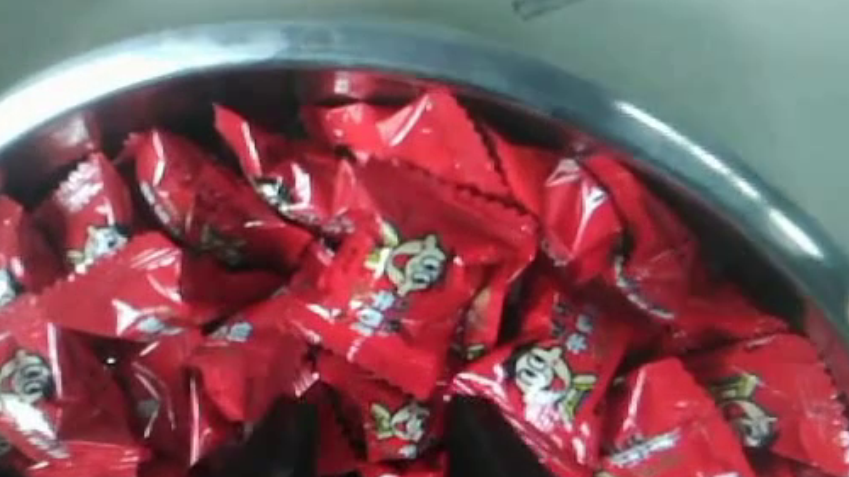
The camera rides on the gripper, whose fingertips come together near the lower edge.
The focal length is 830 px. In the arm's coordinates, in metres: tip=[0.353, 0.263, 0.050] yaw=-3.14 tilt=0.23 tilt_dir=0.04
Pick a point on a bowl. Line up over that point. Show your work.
Bowl: pixel (250, 63)
Spot straight below the gripper: (427, 333)
Error right in the image ≈ -0.030 m
Error up in the image ≈ 0.049 m
Image right, in the arm's axes = (cos(yaw), sin(yaw)) = (cos(-3.14), sin(-3.14)) = (-1.000, -0.002)
Image up, in the arm's axes = (-sin(yaw), cos(yaw)) = (0.002, -1.000)
Move = error right × image right + error up × image up = -0.030 × (-1.000, -0.002) + 0.049 × (0.002, -1.000) = (0.030, -0.049) m
Goal = tip + move = (0.353, 0.263) + (0.030, -0.049) = (0.383, 0.214) m
Distance to move = √(0.030² + (-0.049)²) = 0.057 m
Lined up to begin with (within 0.02 m)? 0.057 ≥ 0.02, so no
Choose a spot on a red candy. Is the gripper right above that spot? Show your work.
Red candy: pixel (775, 394)
Spot straight below the gripper: (427, 333)
Error right in the image ≈ 0.062 m
Error up in the image ≈ -0.005 m
Image right, in the arm's axes = (cos(yaw), sin(yaw)) = (cos(-3.14), sin(-3.14)) = (-1.000, -0.002)
Image up, in the arm's axes = (-sin(yaw), cos(yaw)) = (0.002, -1.000)
Move = error right × image right + error up × image up = 0.062 × (-1.000, -0.002) + (-0.005) × (0.002, -1.000) = (-0.062, 0.005) m
Goal = tip + move = (0.353, 0.263) + (-0.062, 0.005) = (0.291, 0.268) m
Distance to move = √((-0.062)² + 0.005²) = 0.062 m
Lined up (within 0.02 m)? 0.062 ≥ 0.02, so no
